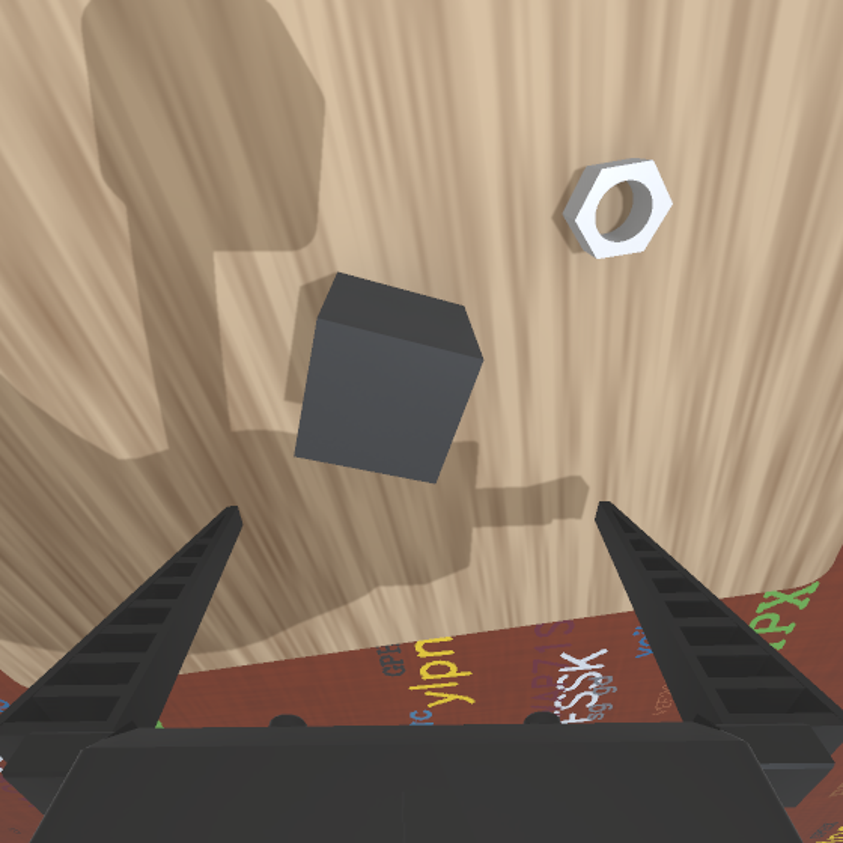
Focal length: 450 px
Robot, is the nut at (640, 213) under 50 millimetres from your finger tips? Nope
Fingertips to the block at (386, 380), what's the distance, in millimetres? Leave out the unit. 53
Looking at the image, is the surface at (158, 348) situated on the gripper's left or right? left
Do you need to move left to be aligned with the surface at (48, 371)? Yep
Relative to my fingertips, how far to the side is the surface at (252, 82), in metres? 0.029 to the left
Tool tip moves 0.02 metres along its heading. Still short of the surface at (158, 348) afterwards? Nope
